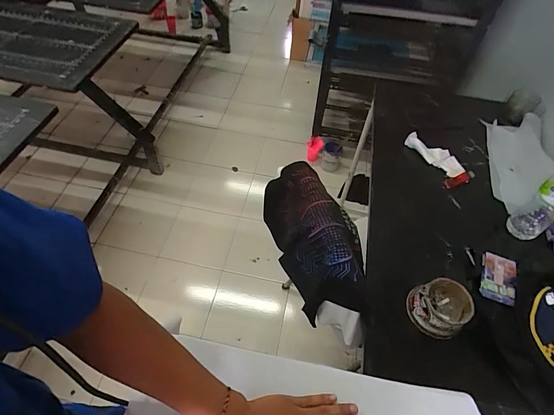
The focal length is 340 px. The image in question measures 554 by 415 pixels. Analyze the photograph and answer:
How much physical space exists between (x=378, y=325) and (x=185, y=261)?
3.973 feet

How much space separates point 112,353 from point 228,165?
1.84m

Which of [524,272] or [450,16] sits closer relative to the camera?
[524,272]

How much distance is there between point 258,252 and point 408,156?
0.94 meters

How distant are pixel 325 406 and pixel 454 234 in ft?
1.71

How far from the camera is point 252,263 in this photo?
5.503 ft

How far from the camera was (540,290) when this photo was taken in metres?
0.65

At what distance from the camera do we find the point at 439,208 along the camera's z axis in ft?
2.83

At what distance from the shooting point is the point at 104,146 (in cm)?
232.2

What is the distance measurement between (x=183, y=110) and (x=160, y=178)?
2.189ft

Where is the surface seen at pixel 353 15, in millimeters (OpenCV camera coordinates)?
(332, -839, 1514)

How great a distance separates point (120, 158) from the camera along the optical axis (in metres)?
2.12

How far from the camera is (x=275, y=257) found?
1.67m

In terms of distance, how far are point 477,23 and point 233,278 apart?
1517 mm

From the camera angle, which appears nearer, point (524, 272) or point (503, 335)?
point (503, 335)

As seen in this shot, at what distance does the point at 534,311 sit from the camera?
2.111 ft

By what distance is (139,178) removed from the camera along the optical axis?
2.06 m

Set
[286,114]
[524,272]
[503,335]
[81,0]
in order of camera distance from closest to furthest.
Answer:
[503,335]
[524,272]
[81,0]
[286,114]

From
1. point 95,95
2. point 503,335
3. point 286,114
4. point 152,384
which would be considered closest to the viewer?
point 152,384

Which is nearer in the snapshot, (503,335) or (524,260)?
(503,335)

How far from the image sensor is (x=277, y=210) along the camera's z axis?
861mm

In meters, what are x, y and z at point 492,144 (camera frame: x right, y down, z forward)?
(0.589, -0.173, 0.961)

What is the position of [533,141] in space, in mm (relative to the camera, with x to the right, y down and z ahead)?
(691, -179, 949)
